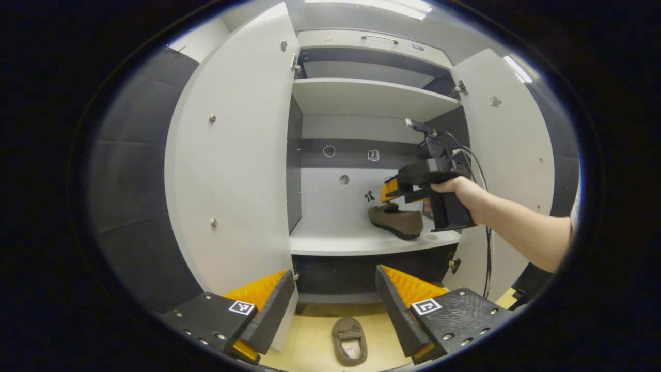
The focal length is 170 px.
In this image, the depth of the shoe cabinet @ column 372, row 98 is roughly 0.423 metres.
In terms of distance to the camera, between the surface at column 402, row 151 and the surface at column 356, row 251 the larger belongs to the surface at column 402, row 151.
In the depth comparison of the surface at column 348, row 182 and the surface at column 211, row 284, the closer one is the surface at column 211, row 284.
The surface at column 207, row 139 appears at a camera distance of 0.127 metres.
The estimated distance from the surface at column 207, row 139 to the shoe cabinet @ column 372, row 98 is 0.464 metres.
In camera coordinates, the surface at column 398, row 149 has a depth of 0.572 metres.
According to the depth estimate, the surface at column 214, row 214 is 0.143 metres from the camera.
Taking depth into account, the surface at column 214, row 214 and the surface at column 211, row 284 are 0.093 metres apart.
